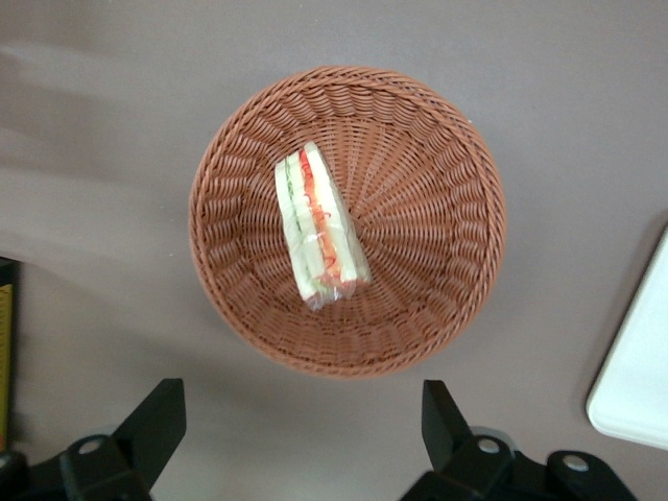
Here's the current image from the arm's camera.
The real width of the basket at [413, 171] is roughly 28.8 cm.
